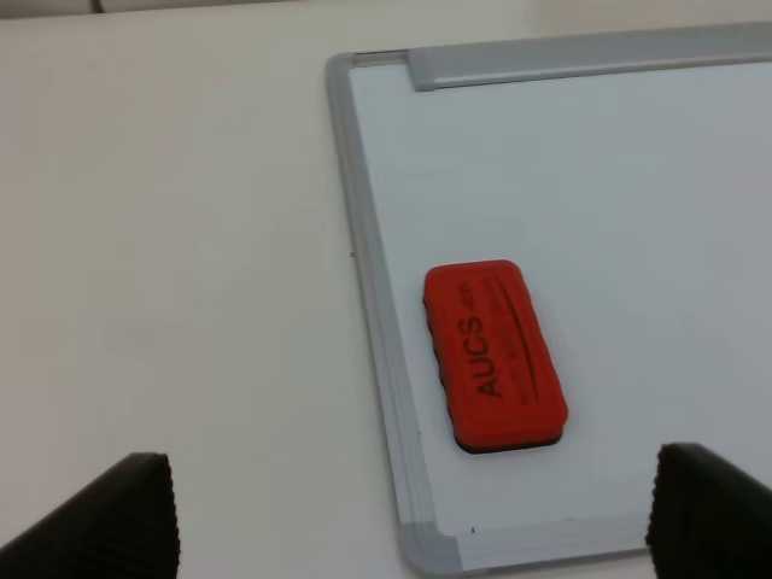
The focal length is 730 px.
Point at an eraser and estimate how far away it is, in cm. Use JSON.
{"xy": [495, 357], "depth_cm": 39.7}
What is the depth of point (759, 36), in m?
0.61
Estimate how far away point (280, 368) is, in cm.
41.8
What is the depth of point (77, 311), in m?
0.44
